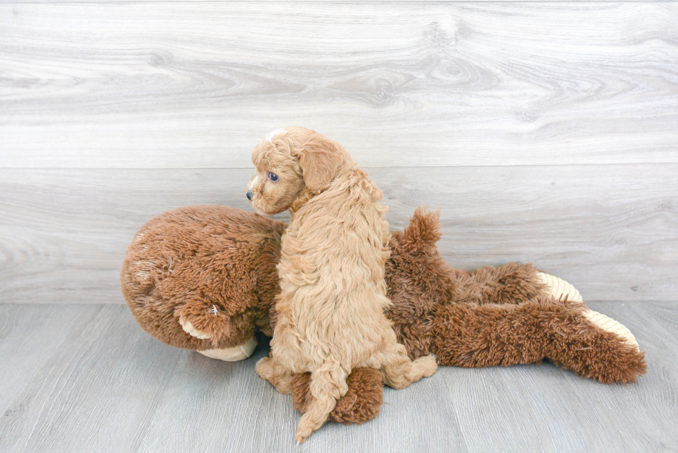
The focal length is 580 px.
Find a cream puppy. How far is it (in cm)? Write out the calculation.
Position in the image: (327, 271)
Edge pixels: (305, 130), (324, 420)
Size in the image = √((324 - 305)² + (420 - 130)²) = 291 px
True size ≈ 29.3 cm
Depth = focal length · true size / size in the image = 580 · 29.3 / 291 = 58.4 cm
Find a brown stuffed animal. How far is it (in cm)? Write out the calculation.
Position in the image: (427, 309)
Edge pixels: (124, 272), (635, 342)
Size in the image = √((635 - 124)² + (342 - 272)²) = 516 px
True size ≈ 57.5 cm
Depth = focal length · true size / size in the image = 580 · 57.5 / 516 = 64.6 cm
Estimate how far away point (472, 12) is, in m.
0.695
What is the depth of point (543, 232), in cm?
77.2
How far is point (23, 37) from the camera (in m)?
0.710
